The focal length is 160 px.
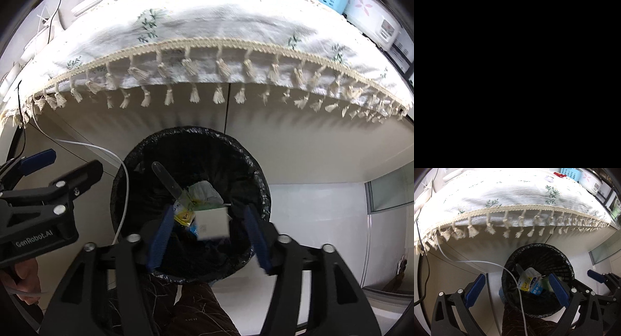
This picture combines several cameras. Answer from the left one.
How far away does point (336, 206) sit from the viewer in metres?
0.822

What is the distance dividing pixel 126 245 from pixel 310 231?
103.5 cm

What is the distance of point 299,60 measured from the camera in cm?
12.0

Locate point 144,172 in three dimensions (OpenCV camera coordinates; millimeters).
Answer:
(-135, 8, 305)

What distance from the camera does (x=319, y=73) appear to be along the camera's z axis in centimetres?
12.9

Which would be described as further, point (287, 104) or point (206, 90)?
point (287, 104)

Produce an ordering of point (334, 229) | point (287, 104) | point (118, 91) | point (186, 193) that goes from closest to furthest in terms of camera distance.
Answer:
point (118, 91), point (287, 104), point (186, 193), point (334, 229)

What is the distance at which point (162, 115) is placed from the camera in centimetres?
28.4

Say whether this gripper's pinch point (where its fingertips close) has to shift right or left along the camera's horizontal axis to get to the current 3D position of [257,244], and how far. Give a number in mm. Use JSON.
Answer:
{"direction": "right", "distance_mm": 24}

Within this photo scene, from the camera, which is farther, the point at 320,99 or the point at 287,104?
the point at 287,104

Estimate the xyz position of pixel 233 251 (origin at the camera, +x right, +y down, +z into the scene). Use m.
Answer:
(0.041, 0.153, 0.263)

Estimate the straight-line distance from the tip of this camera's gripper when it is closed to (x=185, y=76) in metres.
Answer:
0.144

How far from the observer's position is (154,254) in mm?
68

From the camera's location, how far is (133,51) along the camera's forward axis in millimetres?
114

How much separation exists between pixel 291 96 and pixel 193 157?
0.243m

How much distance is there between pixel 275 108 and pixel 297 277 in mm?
262

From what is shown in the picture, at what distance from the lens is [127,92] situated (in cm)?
17.2

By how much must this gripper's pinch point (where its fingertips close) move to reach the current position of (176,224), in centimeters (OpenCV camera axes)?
(-10.3, 13.0, 31.4)

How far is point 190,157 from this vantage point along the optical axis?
356 millimetres

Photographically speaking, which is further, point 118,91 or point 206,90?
point 206,90

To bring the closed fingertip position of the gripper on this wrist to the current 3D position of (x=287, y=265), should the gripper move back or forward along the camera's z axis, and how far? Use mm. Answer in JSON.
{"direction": "back", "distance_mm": 77}

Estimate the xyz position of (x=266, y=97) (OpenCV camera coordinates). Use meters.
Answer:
(0.073, -0.092, 0.184)

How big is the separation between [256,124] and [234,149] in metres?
0.077

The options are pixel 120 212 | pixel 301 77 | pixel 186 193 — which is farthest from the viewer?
pixel 186 193

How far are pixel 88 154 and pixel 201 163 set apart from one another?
15.09 inches

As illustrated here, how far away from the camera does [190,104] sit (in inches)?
10.06

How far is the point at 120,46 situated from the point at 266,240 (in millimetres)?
204
